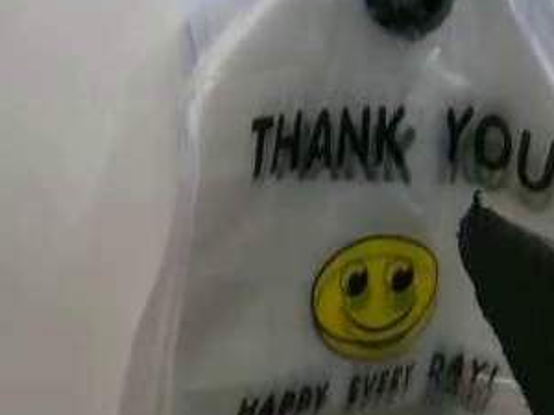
Checking: how far is the hanging bag located at (379, 331) from my camera right now? Round it. Reply in plain English.
Answer: The depth of the hanging bag located at (379, 331) is 45 cm.
I'd like the distance from the camera to the spot at (307, 32). Round it. Reply in plain English.
Answer: The spot at (307, 32) sits 39 cm from the camera.
how far is it the spot at (307, 32) to the hanging bag located at (379, 331)
Round it. Reply in plain English.
Answer: A straight line from the spot at (307, 32) to the hanging bag located at (379, 331) would be 17 cm long.
Estimate how far from the lens the spot at (453, 65) is. Round it. Reply in plain English.
Answer: The distance between the lens and the spot at (453, 65) is 43 cm.
How far away from the viewer does the spot at (457, 41) sit? Round it. Reply in plain English.
Answer: From where the picture was taken, the spot at (457, 41) is about 43 cm away.
